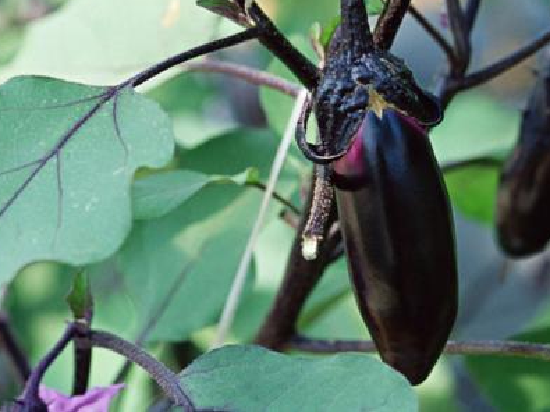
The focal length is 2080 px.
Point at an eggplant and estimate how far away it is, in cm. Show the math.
Position in the image: (400, 241)
Edge pixels: (380, 110), (417, 383)
Size in the image = sqrt((417 - 380)^2 + (383 - 110)^2) = 275 px
Actual size: about 9.5 cm
Distance = focal length * actual size / size in the image = 2080 * 9.5 / 275 = 71.9 cm
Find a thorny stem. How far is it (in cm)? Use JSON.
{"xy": [449, 348], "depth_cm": 84.9}
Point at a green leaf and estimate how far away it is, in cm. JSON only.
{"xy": [124, 22], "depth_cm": 95.7}
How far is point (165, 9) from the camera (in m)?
0.958
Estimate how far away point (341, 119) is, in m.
0.717
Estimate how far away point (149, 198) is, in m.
0.869
